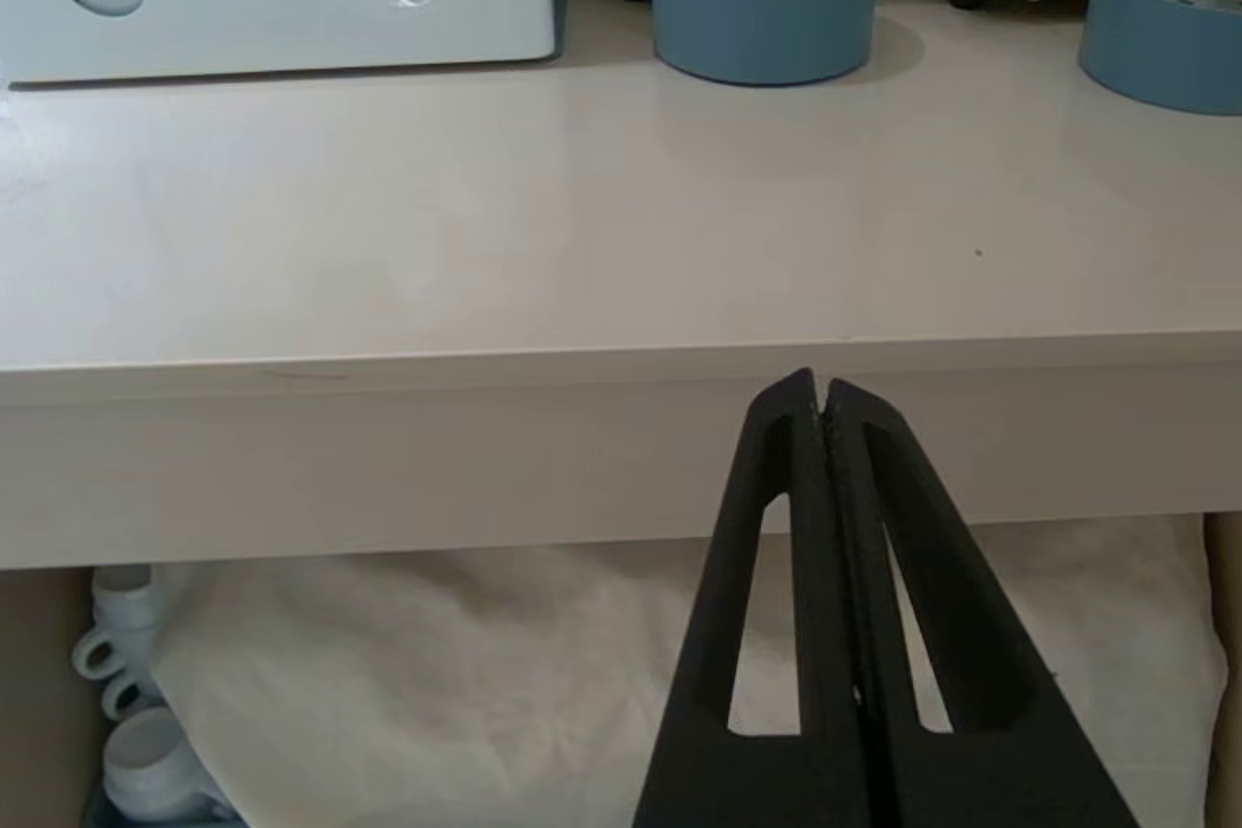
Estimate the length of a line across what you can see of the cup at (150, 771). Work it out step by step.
True size ≈ 7.7 cm
Edge pixels: (121, 724), (182, 821)
Size in pixels = sqrt((182 - 121)^2 + (821 - 724)^2) = 115 px
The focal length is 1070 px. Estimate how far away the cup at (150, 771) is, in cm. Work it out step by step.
Depth = focal length * true size / size in pixels = 1070 * 7.7 / 115 = 71.6 cm
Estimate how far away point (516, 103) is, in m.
0.51
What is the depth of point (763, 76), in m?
0.53
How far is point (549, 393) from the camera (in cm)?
37.2
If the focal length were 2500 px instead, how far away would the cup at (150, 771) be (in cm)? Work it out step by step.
Depth = focal length * true size / size in pixels = 2500 * 7.7 / 115 = 167.4 cm
